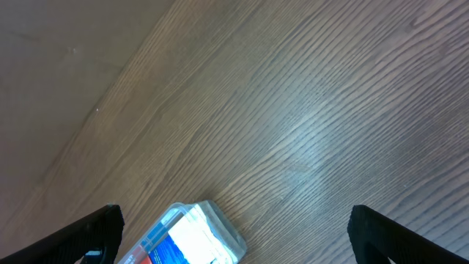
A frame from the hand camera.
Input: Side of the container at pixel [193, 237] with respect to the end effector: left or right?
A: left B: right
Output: A
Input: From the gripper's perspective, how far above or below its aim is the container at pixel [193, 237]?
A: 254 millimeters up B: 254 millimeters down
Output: B
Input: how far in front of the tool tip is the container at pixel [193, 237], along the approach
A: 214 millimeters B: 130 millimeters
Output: A
